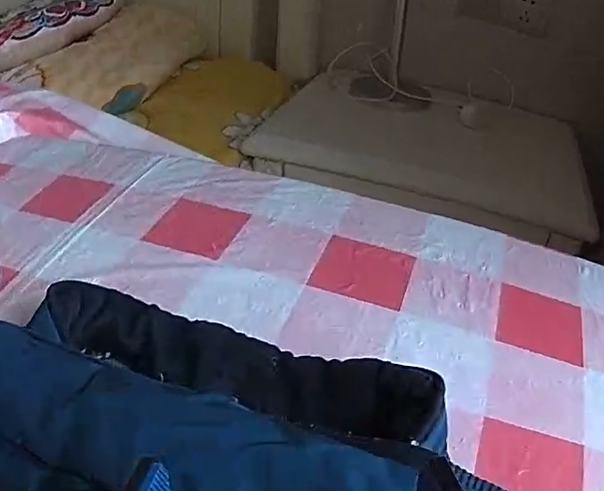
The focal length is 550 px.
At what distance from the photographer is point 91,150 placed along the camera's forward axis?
0.456 m

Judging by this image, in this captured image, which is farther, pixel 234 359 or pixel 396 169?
pixel 396 169

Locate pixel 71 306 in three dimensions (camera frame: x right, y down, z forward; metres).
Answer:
(-0.113, 0.027, 0.252)

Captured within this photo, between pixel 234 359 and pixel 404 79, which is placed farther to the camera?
pixel 404 79

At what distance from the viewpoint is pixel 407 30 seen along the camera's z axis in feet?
3.286

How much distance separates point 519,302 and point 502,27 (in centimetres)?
79.8

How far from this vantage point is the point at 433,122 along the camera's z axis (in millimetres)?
895

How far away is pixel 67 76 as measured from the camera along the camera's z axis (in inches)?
32.71

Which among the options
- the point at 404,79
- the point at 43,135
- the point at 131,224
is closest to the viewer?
the point at 131,224

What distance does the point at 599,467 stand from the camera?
226mm

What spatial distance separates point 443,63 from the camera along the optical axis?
1.009m

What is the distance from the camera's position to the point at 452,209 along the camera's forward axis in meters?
0.731

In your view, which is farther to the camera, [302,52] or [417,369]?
[302,52]

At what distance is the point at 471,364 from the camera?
279 millimetres

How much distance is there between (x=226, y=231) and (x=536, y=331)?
0.681 feet

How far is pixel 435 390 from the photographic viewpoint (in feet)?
0.716

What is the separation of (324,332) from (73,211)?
8.28 inches

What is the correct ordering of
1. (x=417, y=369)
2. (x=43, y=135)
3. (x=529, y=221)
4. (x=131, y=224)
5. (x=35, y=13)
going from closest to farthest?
(x=417, y=369) < (x=131, y=224) < (x=43, y=135) < (x=529, y=221) < (x=35, y=13)

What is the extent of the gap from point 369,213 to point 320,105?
0.578 metres

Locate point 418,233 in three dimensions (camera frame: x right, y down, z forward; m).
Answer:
(0.080, -0.009, 0.374)

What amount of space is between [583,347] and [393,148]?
1.818ft

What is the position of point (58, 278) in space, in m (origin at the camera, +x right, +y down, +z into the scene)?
(-0.151, 0.017, 0.318)

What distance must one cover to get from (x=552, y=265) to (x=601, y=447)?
15.0 centimetres
